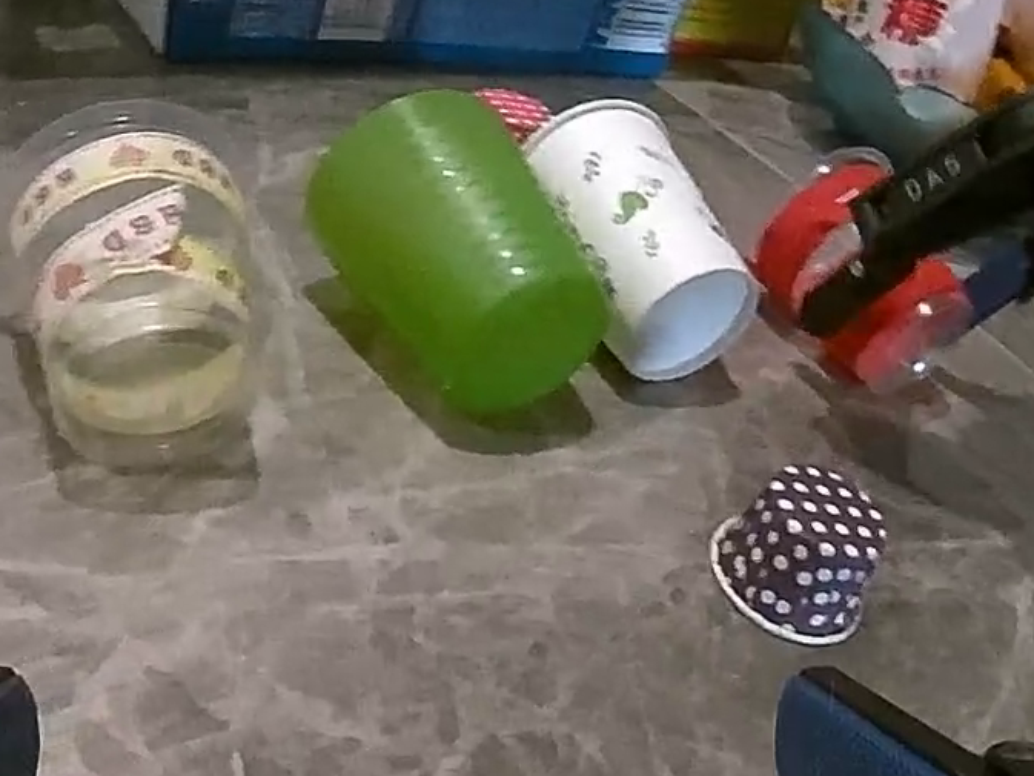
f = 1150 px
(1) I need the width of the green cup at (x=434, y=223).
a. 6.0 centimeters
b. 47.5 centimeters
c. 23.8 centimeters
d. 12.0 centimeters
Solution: a
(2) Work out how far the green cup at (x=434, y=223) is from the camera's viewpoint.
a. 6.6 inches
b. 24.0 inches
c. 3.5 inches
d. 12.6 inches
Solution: d
